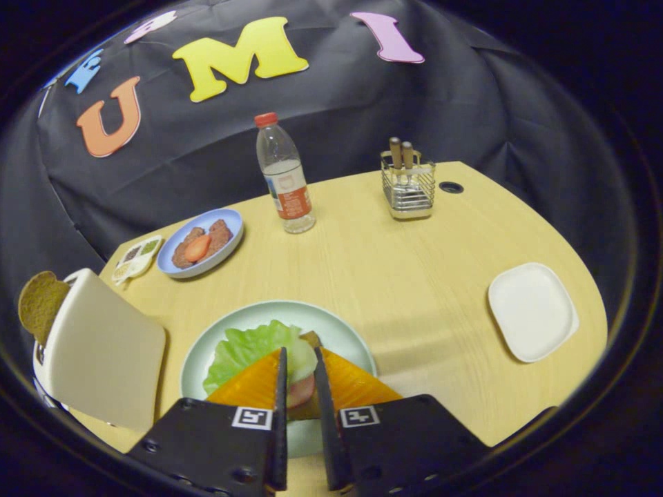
Could you estimate how far the green plate seen at column 336, row 328 is from the camera (m)?
=> 0.219
I'm trying to figure out how much farther back the point at column 119, row 221 is than the pale wooden table seen at column 405, row 276. Any idea (m)?
=> 0.260
What's the camera depth reading for the point at column 190, row 377 (m)?
=> 0.164
In this picture, how far from the camera is the point at column 377, row 168 (m)?
=> 0.685
Tell me how far into the scene the point at column 378, row 346 sits, measured from the camera. Use m.
=> 0.214
Could you estimate how far the point at column 199, row 186 is from the camera (m)?
=> 0.593
Checking: how far is the pale wooden table seen at column 405, row 276 from the green plate seen at column 336, row 328 (m)?
=> 0.127
Need depth of the point at column 251, row 170 from the camera. Use m.
=> 0.608
